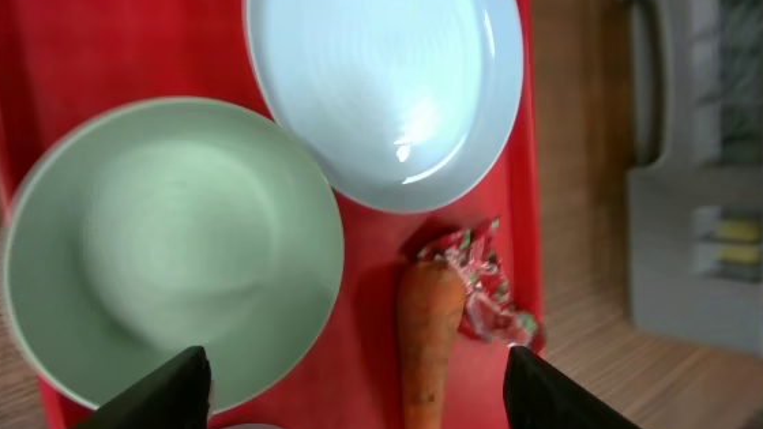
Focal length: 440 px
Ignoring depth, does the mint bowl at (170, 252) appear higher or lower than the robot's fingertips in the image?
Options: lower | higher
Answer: higher
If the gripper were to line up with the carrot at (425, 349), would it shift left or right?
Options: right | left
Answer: right
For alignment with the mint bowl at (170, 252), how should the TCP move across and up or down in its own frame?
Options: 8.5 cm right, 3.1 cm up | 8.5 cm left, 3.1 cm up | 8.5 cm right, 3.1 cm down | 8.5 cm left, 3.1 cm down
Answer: 8.5 cm left, 3.1 cm down
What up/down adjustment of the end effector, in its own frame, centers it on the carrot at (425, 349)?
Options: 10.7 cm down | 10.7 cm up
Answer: 10.7 cm down
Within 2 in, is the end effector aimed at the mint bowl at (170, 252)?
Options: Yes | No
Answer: No
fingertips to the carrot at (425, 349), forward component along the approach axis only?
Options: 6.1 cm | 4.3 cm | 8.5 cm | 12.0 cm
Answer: 12.0 cm
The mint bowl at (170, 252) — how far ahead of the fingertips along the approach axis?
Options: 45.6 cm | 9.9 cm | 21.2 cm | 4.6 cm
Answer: 9.9 cm
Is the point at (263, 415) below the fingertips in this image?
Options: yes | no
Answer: yes
